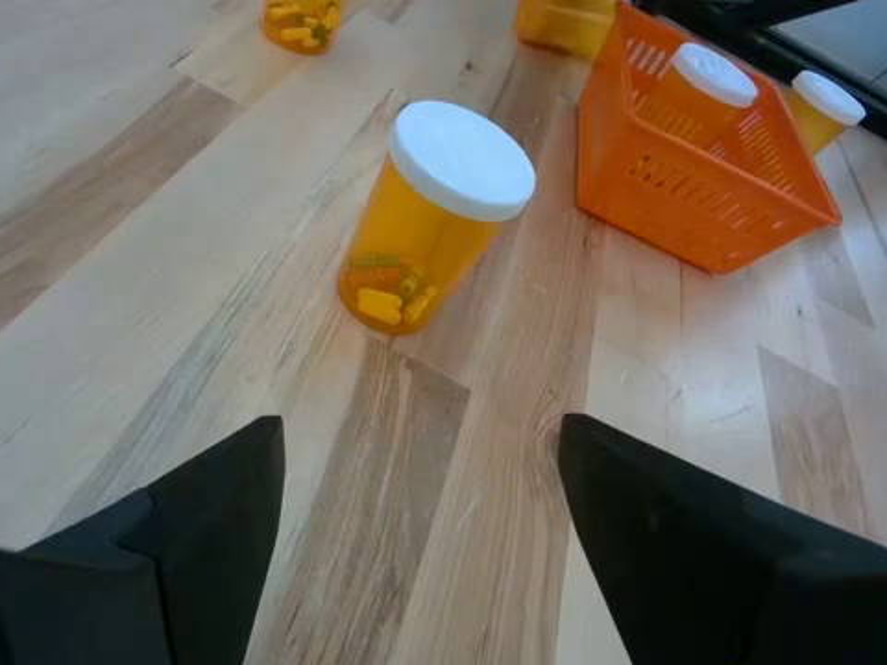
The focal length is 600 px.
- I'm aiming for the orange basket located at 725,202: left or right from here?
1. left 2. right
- 2
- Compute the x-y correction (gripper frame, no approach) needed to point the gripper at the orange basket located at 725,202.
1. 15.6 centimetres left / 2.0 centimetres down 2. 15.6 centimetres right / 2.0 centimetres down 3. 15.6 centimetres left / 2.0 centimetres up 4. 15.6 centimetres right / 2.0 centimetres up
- 4
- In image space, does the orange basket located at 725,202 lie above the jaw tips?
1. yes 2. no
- 1
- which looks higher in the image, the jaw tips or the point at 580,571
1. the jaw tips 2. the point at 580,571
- 1
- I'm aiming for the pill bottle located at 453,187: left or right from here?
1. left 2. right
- 2
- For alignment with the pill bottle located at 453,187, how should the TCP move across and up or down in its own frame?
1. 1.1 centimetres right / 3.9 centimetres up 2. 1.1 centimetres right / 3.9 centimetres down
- 1
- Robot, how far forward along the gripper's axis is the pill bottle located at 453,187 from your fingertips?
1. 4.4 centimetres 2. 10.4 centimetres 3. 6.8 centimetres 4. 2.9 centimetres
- 3
